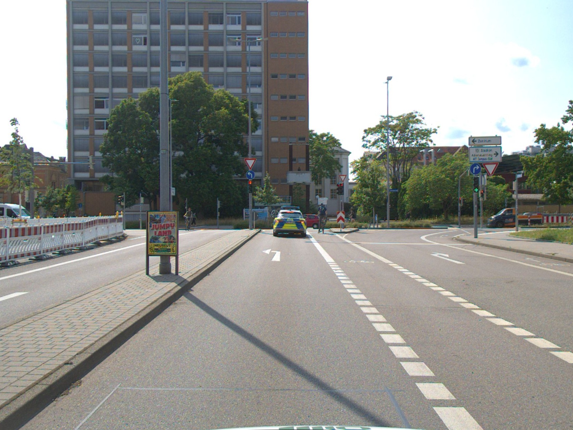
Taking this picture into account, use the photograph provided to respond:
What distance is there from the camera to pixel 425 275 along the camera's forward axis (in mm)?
14029

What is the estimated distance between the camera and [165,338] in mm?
7013

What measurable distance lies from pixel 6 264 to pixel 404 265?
1127 centimetres

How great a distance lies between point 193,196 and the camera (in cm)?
7639

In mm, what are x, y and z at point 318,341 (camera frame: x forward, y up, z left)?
(6916, -1439, -384)

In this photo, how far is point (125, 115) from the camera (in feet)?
248

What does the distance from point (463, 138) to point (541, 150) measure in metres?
47.4

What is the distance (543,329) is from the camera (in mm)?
7846

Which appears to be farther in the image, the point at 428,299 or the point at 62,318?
the point at 428,299

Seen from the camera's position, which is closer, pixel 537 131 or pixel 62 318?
pixel 62 318

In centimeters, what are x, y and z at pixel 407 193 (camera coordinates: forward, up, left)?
(7134, 253, -1491)

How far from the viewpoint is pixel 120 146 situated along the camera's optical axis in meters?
75.4

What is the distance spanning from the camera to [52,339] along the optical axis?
6259 mm

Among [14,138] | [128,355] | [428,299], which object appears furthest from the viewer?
[14,138]

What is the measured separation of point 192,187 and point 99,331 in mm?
70425

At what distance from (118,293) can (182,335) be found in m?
2.80

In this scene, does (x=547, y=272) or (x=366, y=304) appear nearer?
(x=366, y=304)

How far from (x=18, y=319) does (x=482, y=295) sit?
313 inches

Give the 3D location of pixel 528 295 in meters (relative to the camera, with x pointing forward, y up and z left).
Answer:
(11.03, -1.46, -4.65)

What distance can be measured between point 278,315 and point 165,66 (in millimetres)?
6190

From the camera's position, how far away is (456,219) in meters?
71.2

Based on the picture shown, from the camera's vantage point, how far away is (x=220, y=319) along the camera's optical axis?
8.20 meters

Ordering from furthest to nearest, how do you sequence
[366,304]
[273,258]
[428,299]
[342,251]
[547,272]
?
[342,251] → [273,258] → [547,272] → [428,299] → [366,304]
